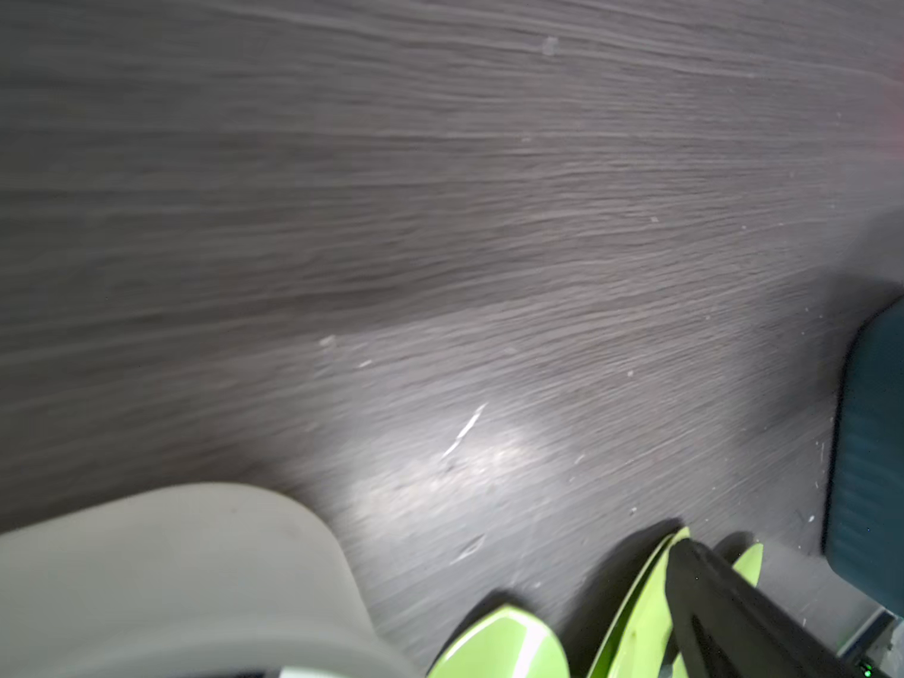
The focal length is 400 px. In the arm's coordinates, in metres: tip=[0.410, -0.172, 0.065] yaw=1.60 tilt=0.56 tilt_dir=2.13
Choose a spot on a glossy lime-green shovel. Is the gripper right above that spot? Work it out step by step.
Glossy lime-green shovel: at (503, 669)
Spot straight below the gripper: (412, 480)
Gap right in the image: about 0.035 m
Gap up in the image: about -0.086 m
Image right, in the arm's axes = (cos(yaw), sin(yaw)) = (cos(1.60), sin(1.60)) = (-0.029, 1.000)
Image up, in the arm's axes = (-sin(yaw), cos(yaw)) = (-1.000, -0.029)
Move = gap right * image right + gap up * image up = 0.035 * (-0.029, 1.000) + (-0.086) * (-1.000, -0.029) = (0.085, 0.037) m
Goal = tip + move = (0.410, -0.172) + (0.085, 0.037) = (0.495, -0.135) m
Distance to move = sqrt(0.085^2 + 0.037^2) = 0.093 m
Lined up (within 0.02 m)? 0.093 >= 0.02, so no
